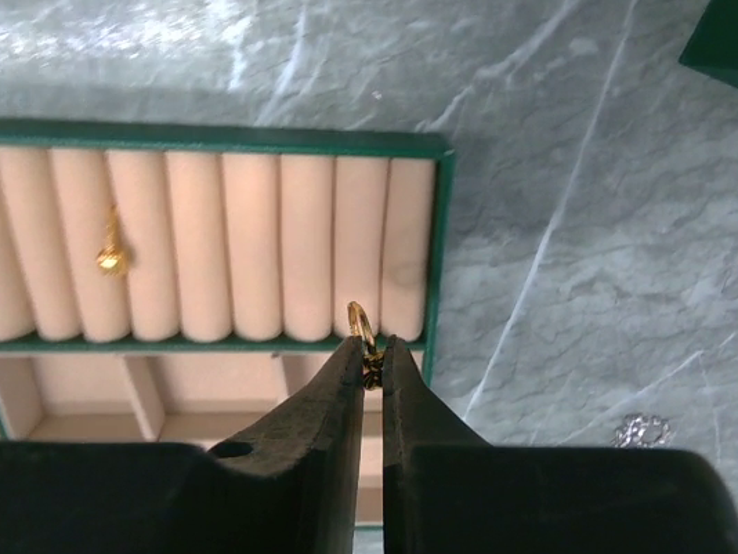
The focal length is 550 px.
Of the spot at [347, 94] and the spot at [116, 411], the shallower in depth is the spot at [347, 94].
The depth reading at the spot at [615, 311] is 20.7 cm.
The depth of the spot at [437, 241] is 16.9 cm.
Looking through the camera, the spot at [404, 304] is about 17.9 cm away.
